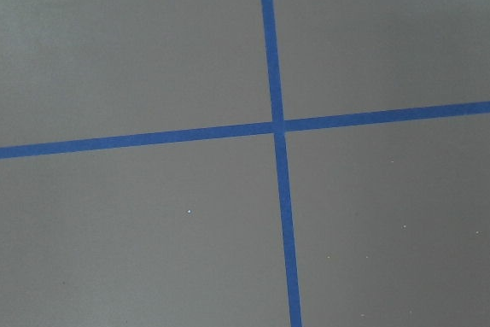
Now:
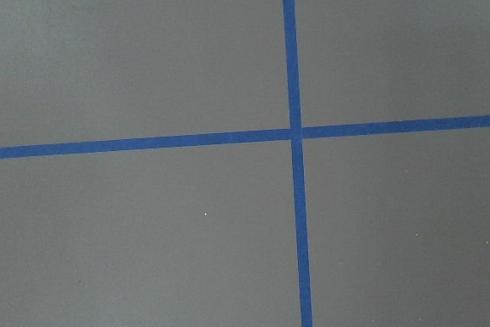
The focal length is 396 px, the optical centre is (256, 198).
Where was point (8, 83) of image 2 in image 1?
out of view
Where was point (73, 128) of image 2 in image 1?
[52, 127]
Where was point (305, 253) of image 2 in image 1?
[291, 248]
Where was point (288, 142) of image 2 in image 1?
[271, 135]
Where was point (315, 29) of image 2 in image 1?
[295, 19]
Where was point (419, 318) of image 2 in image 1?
[409, 311]
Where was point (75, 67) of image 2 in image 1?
[52, 65]
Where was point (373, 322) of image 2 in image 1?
[362, 316]
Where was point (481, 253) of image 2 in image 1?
[471, 243]
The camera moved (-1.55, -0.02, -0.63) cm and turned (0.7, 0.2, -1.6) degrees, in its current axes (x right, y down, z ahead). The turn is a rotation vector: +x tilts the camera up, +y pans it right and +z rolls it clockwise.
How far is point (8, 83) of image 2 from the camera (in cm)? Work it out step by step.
In image 1: out of view, so can't triangulate
Depth ≈ 35.8 cm
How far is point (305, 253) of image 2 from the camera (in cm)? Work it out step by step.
In image 1: (291, 248)
Lens distortion: small
Corrected for the turn = (291, 248) rotated by (-0.7, -0.2, 1.6) degrees = (288, 254)
Disparity in x = 288 - 305 = -17 px
Pixels from centre = 288 - 256 = 32 px
Depth = (focal length * move right - pixels from centre * move ahead) / disparity = (396 * (-1.55) - 32 * (-0.63)) / (-17) = (-613.8 - (-20.16)) / (-17) = -593.64 / (-17) = 34.9 cm
